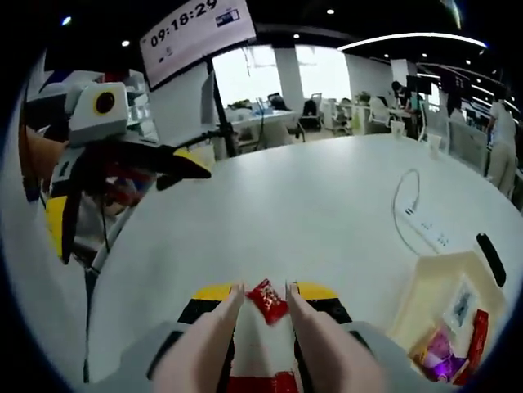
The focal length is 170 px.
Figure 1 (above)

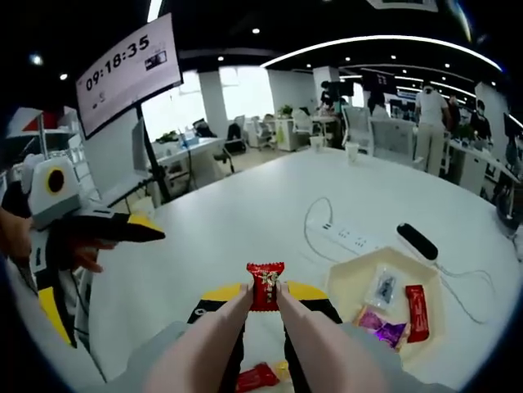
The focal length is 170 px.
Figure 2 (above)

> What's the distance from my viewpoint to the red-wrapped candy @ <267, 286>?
0.115 meters
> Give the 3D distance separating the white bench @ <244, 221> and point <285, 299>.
0.346 meters
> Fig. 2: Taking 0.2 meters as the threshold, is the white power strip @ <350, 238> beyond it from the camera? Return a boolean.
true
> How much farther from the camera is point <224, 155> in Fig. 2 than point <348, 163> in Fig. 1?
1.885 meters
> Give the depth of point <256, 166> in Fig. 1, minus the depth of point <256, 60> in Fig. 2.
-3.514 meters
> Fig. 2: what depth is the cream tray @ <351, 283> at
0.220 meters
